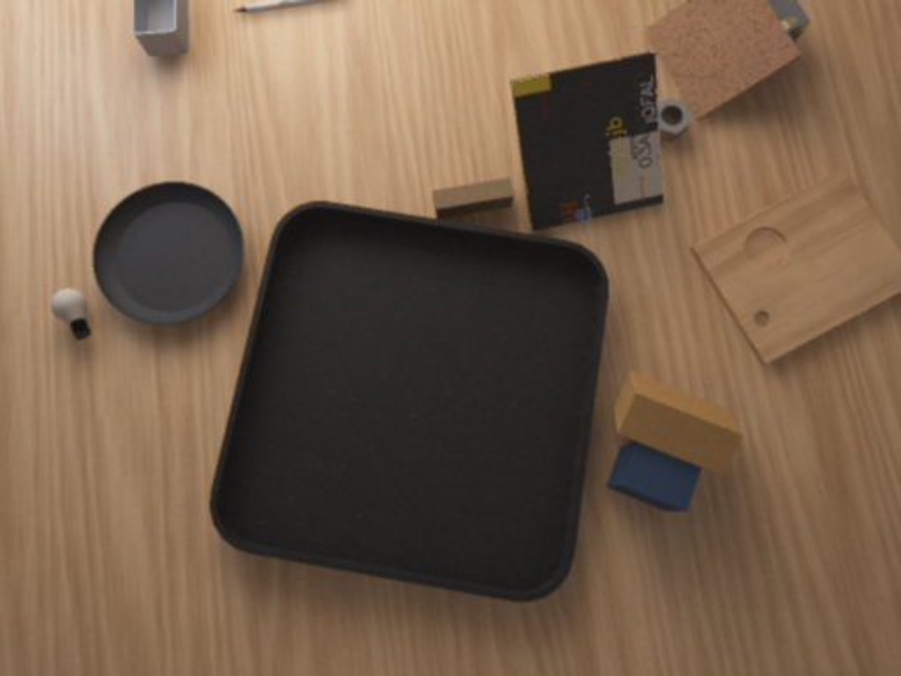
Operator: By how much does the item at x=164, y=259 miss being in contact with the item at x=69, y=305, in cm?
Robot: 1.5 centimetres.
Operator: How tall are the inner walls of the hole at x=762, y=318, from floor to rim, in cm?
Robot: 0.6 centimetres.
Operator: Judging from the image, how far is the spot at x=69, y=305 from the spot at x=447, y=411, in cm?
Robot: 33.2 centimetres.
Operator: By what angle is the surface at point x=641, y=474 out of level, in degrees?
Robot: 0°.
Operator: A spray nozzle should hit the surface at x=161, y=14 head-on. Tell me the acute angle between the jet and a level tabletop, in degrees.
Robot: 90°.
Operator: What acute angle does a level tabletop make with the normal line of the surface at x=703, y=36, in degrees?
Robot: 63°.
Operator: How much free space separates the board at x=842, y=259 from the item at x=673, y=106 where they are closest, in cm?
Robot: 9.6 centimetres.
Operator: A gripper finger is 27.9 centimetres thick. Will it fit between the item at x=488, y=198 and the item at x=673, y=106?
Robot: No.
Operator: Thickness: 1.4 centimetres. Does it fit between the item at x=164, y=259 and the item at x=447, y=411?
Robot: Yes.
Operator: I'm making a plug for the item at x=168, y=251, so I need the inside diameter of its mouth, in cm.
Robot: 12.9 centimetres.
